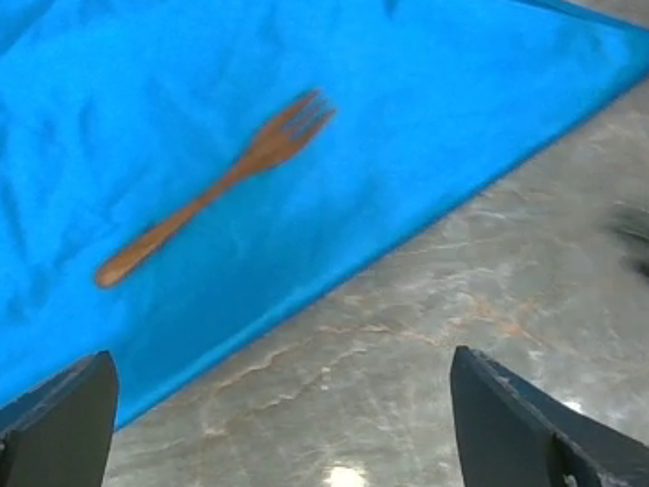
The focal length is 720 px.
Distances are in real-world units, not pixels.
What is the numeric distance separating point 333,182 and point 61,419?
30.8cm

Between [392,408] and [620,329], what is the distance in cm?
15.6

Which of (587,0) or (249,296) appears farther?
(587,0)

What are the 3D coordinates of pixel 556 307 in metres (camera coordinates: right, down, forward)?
(0.138, 0.039, 0.436)

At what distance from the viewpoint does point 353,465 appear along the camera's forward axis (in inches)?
15.01

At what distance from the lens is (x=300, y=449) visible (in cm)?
37.6

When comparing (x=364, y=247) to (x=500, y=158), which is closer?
(x=364, y=247)

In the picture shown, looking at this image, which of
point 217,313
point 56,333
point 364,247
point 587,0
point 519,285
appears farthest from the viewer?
point 587,0

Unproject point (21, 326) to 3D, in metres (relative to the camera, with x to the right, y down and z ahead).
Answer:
(-0.151, 0.041, 0.350)

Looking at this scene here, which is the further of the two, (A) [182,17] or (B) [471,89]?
(B) [471,89]

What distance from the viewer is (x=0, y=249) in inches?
13.98

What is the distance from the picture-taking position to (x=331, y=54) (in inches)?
16.85

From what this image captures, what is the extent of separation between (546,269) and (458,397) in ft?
1.030

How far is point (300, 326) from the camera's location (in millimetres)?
390

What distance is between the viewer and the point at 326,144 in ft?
1.362

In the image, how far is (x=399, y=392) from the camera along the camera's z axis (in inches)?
15.64

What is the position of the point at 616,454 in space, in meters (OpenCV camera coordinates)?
(0.037, 0.027, 0.091)

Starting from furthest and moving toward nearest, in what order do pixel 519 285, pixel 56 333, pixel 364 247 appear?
pixel 519 285 > pixel 364 247 > pixel 56 333

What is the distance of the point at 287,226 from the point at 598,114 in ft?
0.729

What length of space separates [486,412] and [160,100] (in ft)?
1.028

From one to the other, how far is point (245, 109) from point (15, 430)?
326 millimetres

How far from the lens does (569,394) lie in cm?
42.6

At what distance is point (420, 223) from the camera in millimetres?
418
